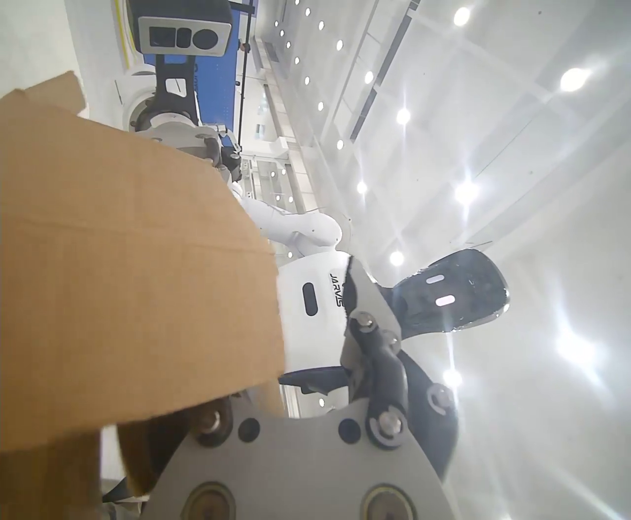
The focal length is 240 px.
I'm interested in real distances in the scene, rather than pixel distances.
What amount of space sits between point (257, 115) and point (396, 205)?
442.6 cm

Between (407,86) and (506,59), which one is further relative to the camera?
(407,86)

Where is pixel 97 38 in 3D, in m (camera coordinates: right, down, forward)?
(-1.569, -1.742, 1.585)

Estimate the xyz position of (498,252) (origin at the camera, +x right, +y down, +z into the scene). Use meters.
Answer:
(3.308, -0.205, 3.813)

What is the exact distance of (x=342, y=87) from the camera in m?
5.46

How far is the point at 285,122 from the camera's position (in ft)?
22.25

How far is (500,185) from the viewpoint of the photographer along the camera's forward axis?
12.208ft

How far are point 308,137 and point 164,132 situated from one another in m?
7.31

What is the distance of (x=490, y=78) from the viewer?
11.432 ft

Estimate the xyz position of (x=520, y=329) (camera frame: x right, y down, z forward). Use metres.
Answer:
(3.406, 1.004, 3.462)

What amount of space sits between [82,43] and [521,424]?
648.8 centimetres

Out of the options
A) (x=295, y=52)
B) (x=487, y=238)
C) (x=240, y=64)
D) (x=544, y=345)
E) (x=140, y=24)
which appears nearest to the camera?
(x=140, y=24)

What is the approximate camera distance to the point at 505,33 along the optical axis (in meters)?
3.14

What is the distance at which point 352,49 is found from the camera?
497.6 centimetres

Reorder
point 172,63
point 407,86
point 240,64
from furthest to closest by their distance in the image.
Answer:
point 407,86 → point 240,64 → point 172,63

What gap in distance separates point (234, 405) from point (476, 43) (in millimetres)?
5783

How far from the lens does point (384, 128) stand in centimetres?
498.3

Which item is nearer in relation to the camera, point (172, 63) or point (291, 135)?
point (172, 63)

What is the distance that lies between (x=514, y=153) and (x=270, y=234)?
4.84 m

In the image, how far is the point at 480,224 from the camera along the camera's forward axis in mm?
3979

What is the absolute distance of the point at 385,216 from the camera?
515.9 cm

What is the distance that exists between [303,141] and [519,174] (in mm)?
5133

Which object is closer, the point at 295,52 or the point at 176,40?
the point at 176,40
